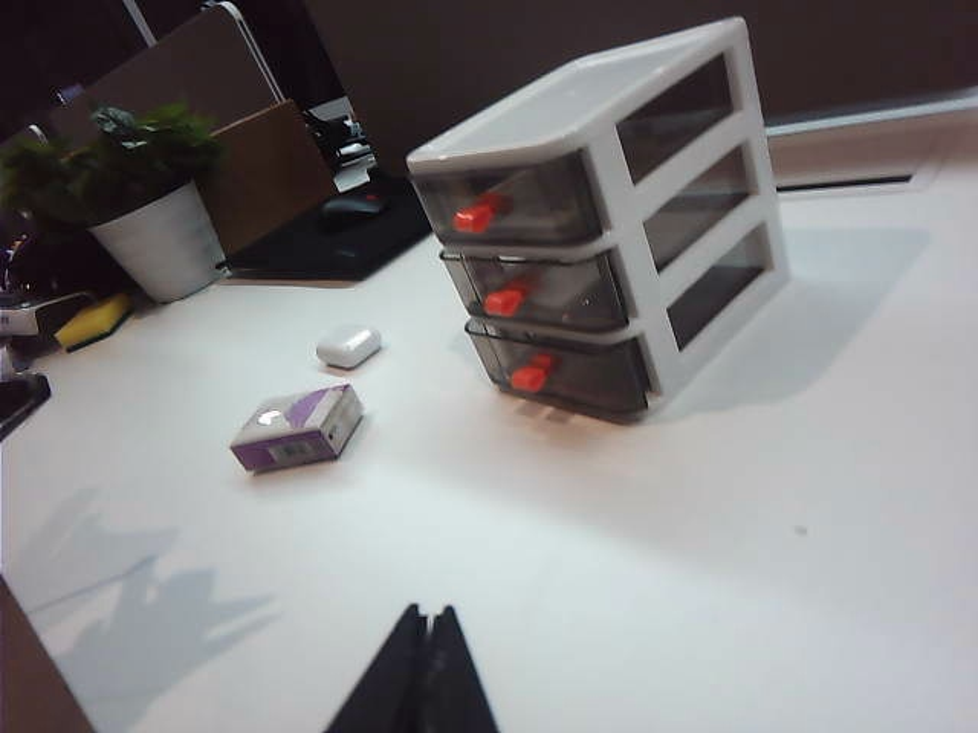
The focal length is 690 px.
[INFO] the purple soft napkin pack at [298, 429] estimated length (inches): 3.6
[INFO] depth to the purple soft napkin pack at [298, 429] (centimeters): 45.9
